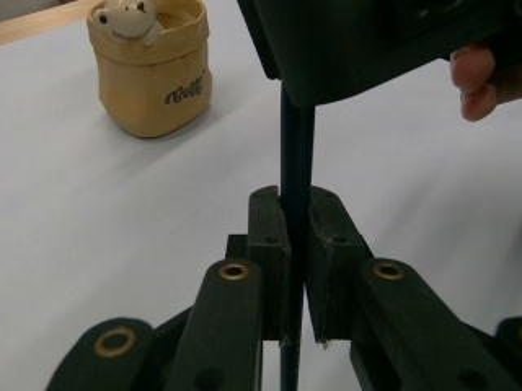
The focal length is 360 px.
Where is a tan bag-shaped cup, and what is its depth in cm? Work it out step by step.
Location: (154, 77)
Opposite edges: (98, 72), (207, 65)
Size in the image = sqrt((207 - 98)^2 + (72 - 65)^2) = 109 px
True size ≈ 7.4 cm
Distance from the camera = focal length * true size / size in the image = 360 * 7.4 / 109 = 24.4 cm
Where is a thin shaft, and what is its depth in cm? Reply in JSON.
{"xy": [296, 116], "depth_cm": 7.2}
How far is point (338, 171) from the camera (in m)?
0.254
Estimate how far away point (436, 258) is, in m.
0.211
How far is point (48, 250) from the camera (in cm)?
20.0
